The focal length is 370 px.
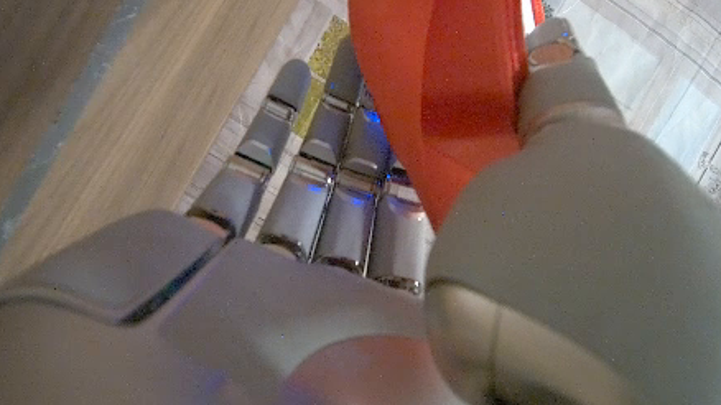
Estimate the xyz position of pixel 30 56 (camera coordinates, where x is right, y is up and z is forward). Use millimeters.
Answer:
(-159, 65, 177)

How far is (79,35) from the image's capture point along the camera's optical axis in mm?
195

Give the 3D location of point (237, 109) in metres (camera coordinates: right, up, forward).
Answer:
(-0.159, 0.113, 0.473)

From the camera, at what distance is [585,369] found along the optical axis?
0.045 meters

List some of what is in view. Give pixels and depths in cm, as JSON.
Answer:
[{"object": "spool", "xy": [455, 33], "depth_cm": 9.1}]

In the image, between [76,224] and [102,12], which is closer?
[102,12]

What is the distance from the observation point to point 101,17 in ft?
0.659

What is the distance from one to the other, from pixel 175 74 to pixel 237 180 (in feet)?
0.786

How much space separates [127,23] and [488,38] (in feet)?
0.748

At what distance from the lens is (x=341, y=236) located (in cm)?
11.6

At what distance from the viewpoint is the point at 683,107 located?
502 mm

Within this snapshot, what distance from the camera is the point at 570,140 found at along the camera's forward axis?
0.061m

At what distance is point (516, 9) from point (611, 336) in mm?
74

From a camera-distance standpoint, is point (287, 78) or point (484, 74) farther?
point (287, 78)

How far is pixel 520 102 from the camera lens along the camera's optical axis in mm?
88

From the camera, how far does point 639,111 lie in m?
0.498

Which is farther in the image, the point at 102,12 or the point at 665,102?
the point at 665,102

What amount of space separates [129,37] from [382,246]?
21.7 cm
